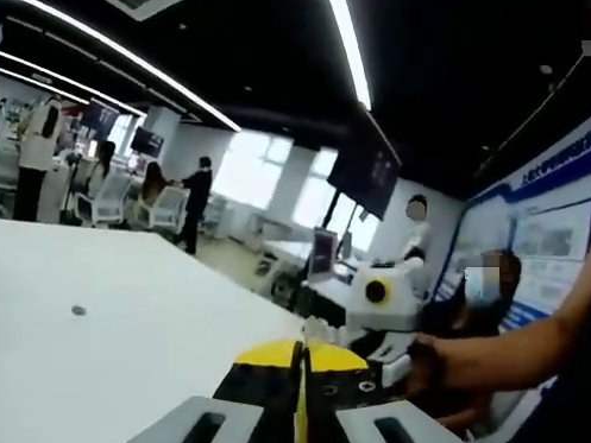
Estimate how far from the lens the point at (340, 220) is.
4.07 metres
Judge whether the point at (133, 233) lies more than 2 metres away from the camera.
no
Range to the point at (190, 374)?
0.40 metres
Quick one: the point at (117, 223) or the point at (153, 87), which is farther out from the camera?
the point at (153, 87)
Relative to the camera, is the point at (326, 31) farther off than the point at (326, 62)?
no
